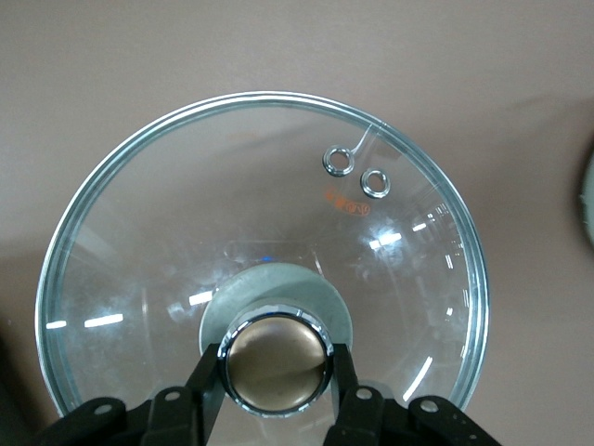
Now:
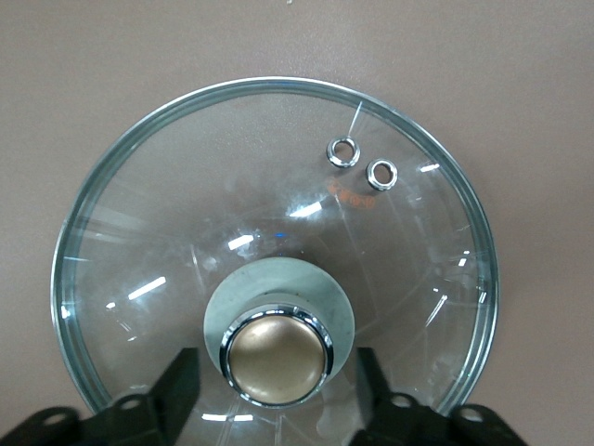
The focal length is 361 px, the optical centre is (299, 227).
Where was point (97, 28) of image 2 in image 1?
[180, 96]
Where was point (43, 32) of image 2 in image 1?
[155, 96]
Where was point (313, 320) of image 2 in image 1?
moved
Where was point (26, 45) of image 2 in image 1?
[147, 101]
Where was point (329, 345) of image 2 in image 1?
moved
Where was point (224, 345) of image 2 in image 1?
moved
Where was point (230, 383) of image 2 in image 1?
moved
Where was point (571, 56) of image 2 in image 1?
[407, 135]
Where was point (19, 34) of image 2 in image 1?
[144, 96]
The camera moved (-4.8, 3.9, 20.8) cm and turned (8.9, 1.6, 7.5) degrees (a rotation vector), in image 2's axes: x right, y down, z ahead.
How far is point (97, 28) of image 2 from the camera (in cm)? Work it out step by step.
In image 1: (180, 96)
Lens distortion: small
Without the rotation = (180, 96) rotated by (-8.9, -1.6, -7.5) degrees = (162, 172)
Disparity in y = 172 - 28 = 144 px
Pixels from centre = 172 - 227 = -55 px
Depth = (focal length * move down - pixels from centre * move ahead) / disparity = (361 * 3.9 - (-55) * 20.8) / 144 = (1407.9 - (-1144)) / 144 = 2551.9 / 144 = 17.7 cm
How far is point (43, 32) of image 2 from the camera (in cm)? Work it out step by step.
In image 1: (155, 96)
Lens distortion: small
Without the rotation = (155, 96) rotated by (-8.9, -1.6, -7.5) degrees = (137, 175)
Disparity in y = 175 - 32 = 143 px
Pixels from centre = 175 - 227 = -52 px
Depth = (focal length * move down - pixels from centre * move ahead) / disparity = (361 * 3.9 - (-52) * 20.8) / 143 = (1407.9 - (-1081.6)) / 143 = 2489.5 / 143 = 17.4 cm
